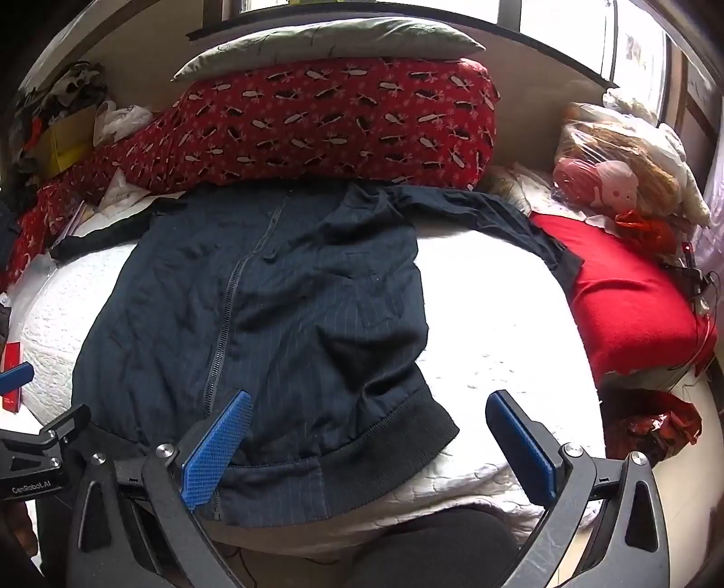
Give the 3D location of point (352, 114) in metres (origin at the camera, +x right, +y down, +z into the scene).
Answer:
(-0.029, -0.407, 0.472)

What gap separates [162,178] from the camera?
0.540 m

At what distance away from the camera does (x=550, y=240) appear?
454mm

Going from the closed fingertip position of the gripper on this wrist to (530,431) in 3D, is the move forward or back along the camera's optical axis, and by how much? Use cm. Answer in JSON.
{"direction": "back", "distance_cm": 5.6}

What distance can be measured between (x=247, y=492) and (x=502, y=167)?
3.182ft

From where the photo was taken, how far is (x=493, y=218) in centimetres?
41.1

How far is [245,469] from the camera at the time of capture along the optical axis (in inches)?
6.95

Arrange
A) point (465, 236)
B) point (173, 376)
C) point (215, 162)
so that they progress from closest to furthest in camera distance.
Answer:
point (173, 376), point (465, 236), point (215, 162)

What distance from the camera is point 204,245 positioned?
0.323 meters

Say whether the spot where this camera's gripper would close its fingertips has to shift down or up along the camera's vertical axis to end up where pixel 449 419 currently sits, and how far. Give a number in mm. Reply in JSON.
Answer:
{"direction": "down", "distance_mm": 47}

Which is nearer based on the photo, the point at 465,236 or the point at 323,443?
the point at 323,443

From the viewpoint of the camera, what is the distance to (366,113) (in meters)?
0.470

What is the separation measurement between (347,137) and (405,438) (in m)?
0.567

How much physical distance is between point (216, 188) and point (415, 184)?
434 mm

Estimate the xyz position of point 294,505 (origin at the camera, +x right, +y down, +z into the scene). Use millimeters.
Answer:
(-53, 143, 163)

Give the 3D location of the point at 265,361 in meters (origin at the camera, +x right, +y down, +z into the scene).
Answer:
(-0.091, 0.045, 0.237)

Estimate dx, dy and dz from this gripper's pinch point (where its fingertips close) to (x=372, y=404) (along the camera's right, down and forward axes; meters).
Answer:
(0.003, 0.030, 0.061)

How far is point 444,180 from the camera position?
571mm

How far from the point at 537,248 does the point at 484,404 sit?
325 mm

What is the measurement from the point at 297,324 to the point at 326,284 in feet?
0.187

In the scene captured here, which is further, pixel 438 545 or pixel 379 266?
pixel 379 266

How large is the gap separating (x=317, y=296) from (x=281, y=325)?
0.050 metres

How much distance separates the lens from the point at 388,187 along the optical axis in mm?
395

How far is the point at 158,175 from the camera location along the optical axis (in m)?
0.532

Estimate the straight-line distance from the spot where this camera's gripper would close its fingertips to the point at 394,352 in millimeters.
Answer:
90

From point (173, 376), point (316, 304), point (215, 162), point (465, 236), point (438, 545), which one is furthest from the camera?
point (215, 162)

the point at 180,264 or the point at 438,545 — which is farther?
the point at 180,264
